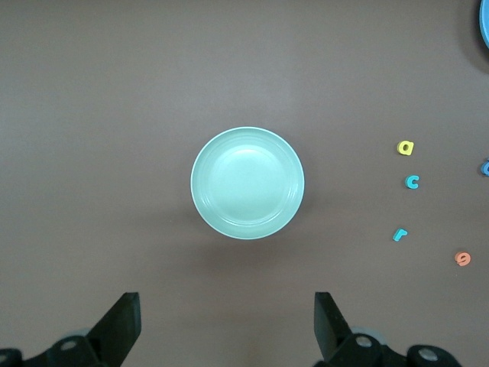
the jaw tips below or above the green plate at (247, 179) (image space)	below
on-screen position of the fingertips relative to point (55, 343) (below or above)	above
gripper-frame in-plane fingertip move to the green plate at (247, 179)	1.0 centimetres right / 4.3 centimetres up
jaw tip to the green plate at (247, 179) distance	37.5 centimetres
